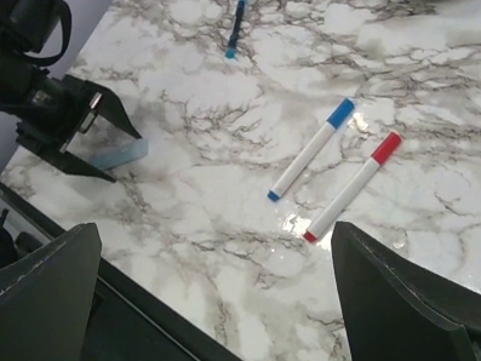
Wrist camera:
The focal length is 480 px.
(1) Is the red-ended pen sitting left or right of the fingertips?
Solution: Right.
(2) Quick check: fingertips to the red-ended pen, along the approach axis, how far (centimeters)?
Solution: 18cm.
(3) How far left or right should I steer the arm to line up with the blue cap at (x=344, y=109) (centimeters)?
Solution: Right: 12cm.
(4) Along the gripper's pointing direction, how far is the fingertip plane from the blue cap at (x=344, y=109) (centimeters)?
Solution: 26cm.
